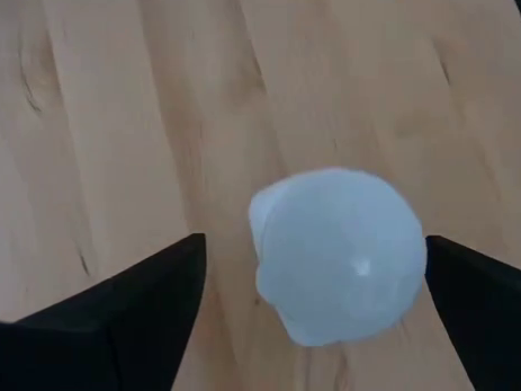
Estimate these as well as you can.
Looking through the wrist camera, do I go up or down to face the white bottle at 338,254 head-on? up
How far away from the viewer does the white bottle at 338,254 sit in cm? 8.6 cm
